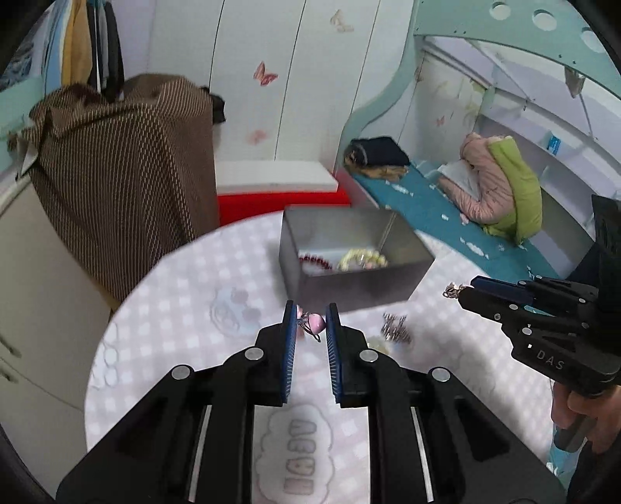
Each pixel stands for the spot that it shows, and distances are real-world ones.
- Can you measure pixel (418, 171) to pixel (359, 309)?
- 1518mm
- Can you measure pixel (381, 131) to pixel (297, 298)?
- 1424mm
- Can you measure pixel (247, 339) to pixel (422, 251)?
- 197mm
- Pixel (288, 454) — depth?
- 129mm
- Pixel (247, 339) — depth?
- 200mm
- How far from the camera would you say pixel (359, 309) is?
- 243mm
